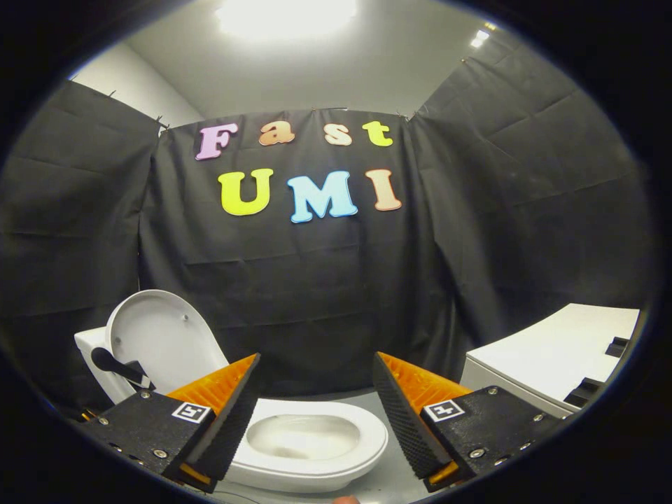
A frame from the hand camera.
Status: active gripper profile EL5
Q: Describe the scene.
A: A two-jawed gripper with black and orange fingers points toward a white toilet in a space hung with black curtains. Colorful letters are attached to the back curtain, and a white boxy piece with black fittings stands on the right.
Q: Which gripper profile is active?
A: The active gripper profile is EL5.
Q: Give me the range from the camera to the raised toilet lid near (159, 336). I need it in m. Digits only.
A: 0.37
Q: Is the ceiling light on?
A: Yes, the ceiling light is glowing brightly.
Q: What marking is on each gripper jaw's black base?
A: A black-and-white square marker
